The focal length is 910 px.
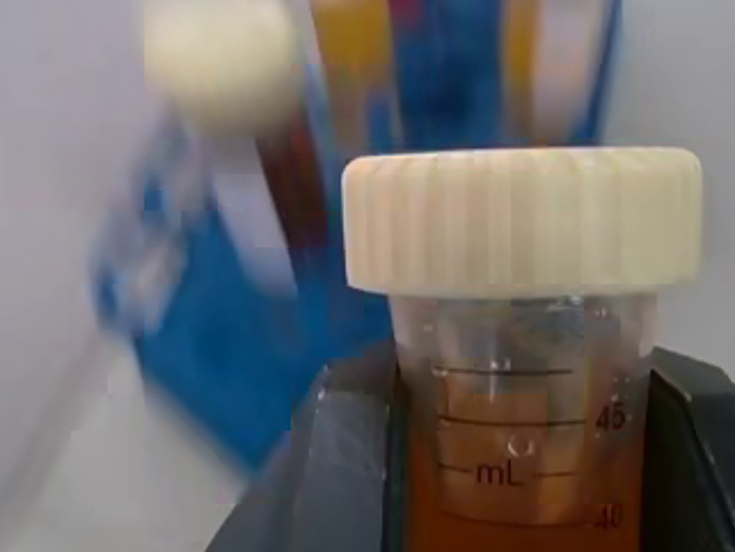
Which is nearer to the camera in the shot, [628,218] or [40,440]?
[628,218]

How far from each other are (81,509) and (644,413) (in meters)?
0.226

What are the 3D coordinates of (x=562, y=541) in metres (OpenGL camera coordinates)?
(0.018, -0.024, -0.081)

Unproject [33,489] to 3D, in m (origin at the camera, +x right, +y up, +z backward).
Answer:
(-0.101, -0.065, -0.279)

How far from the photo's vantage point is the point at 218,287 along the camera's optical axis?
0.265 m

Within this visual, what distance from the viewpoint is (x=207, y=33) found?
202 mm

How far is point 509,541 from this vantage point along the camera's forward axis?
8.1cm

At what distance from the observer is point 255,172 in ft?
0.727

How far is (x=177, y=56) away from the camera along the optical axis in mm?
204

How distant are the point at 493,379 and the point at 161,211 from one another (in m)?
0.222

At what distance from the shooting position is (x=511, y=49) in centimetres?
26.2

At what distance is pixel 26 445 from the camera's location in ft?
0.946

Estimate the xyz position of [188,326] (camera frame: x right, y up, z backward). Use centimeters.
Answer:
(-5.1, -1.5, -26.4)

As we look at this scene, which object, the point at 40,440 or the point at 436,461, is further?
the point at 40,440

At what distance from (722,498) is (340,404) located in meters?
0.034

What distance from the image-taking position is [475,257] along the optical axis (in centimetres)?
7.8

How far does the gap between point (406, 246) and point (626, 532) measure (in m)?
0.034

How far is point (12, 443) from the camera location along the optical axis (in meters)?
0.290

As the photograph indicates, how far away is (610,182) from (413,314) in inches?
0.86
